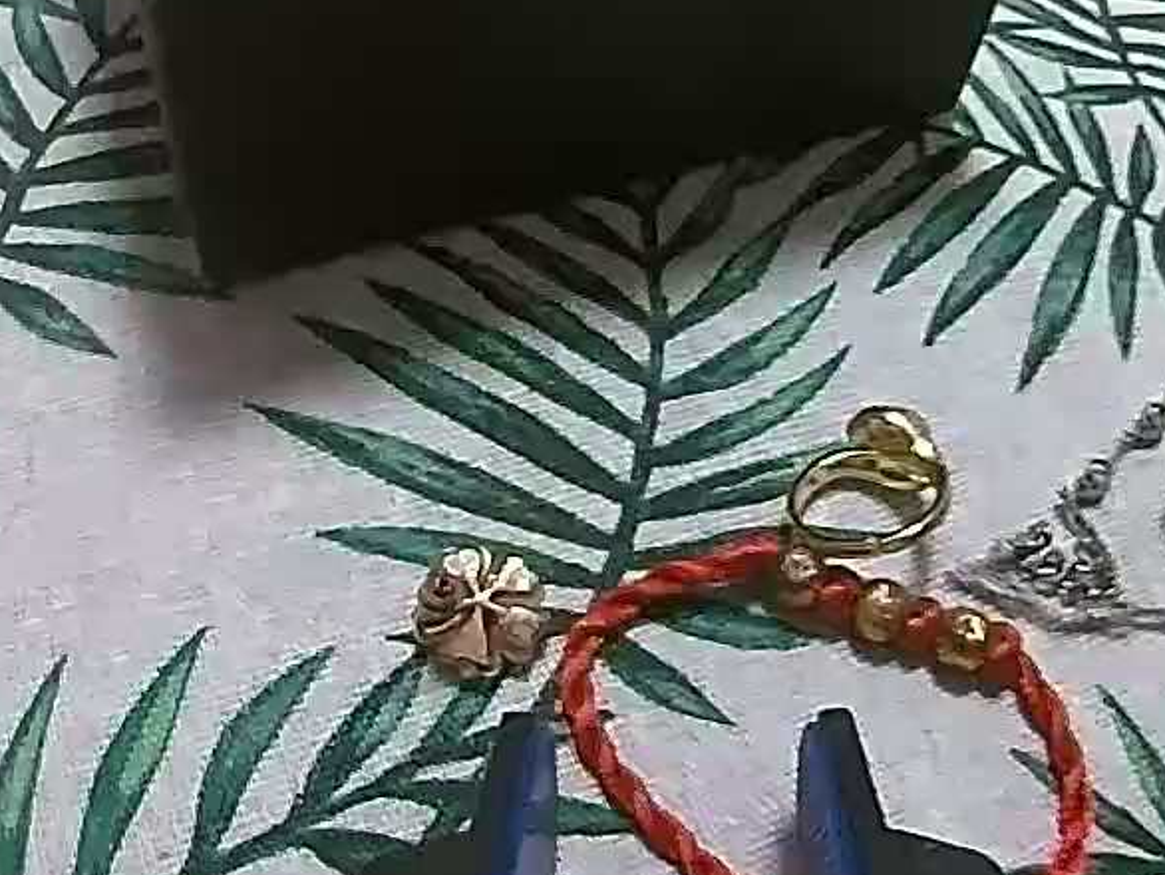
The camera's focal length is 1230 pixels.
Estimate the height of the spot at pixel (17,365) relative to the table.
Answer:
0 mm
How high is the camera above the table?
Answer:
131 mm
